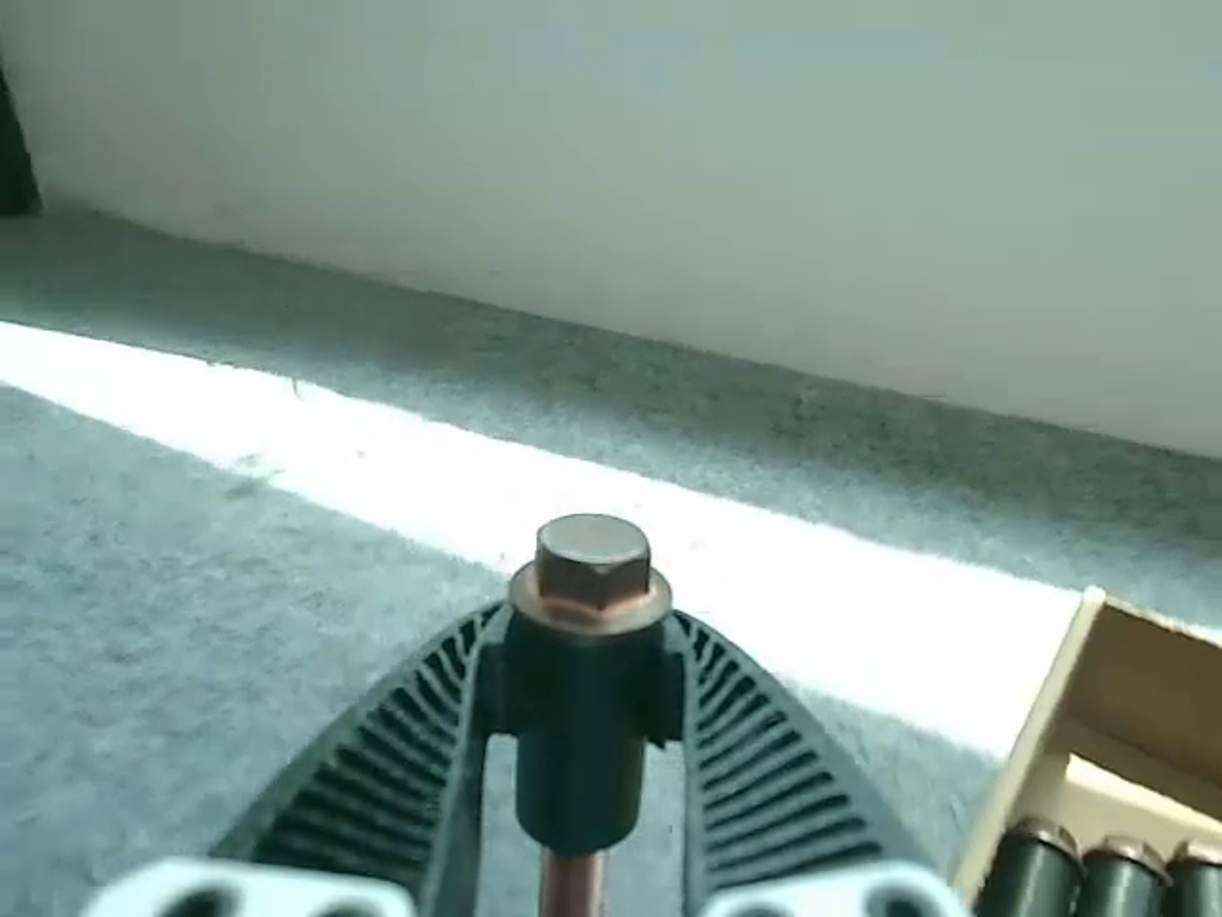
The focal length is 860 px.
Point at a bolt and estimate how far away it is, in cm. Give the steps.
Pixel: (592, 558)
Opposite edges: (535, 562), (650, 562)
Size in pixels = 650 − 535 = 115 px
True size ≈ 1.5 cm
Distance from the camera = focal length × true size ÷ size in pixels = 860 × 1.5 ÷ 115 = 11.2 cm
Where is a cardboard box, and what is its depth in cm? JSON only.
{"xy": [1117, 749], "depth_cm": 26.0}
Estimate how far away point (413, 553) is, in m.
0.326
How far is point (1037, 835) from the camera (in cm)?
21.3
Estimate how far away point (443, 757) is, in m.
0.093
